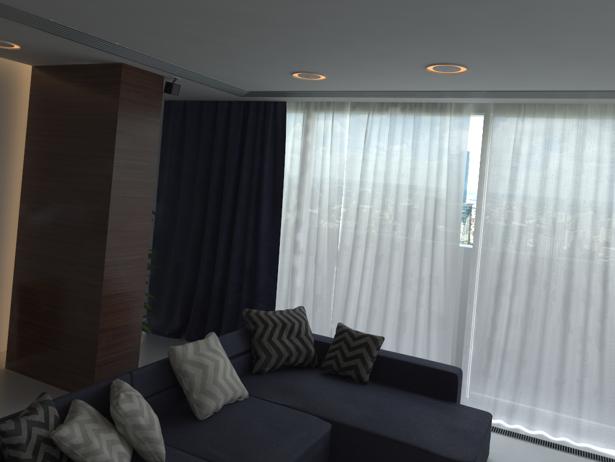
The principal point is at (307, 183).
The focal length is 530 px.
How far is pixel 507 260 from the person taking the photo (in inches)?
168

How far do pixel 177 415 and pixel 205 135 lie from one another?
3101 mm

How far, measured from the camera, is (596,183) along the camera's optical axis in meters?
3.99

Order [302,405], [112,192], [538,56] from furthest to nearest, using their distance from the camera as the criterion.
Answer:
[112,192] → [302,405] → [538,56]

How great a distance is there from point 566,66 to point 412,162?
1.81 meters

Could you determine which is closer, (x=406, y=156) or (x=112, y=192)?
(x=112, y=192)

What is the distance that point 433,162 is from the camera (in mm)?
4636

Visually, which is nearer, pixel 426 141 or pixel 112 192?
pixel 112 192

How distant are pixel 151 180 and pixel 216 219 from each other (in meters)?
1.32

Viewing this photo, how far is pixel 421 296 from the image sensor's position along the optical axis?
4615 mm

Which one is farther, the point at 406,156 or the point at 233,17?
the point at 406,156

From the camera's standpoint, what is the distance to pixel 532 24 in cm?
234

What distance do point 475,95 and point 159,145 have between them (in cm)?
347

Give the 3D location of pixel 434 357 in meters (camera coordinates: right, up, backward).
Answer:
(1.09, -1.49, -4.54)

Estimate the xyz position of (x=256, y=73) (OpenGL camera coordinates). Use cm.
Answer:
(-38, 82, -394)

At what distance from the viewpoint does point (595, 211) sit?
3.98 metres

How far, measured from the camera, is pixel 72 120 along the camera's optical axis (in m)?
4.22

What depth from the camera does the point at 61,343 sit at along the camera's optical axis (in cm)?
417

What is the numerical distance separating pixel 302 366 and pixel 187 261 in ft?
6.66

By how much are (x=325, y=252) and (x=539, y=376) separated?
206 centimetres

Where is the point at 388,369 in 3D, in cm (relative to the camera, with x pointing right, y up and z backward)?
(62, -142, -405)

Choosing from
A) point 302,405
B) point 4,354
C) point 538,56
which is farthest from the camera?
point 4,354

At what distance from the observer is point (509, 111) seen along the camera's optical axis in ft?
14.1
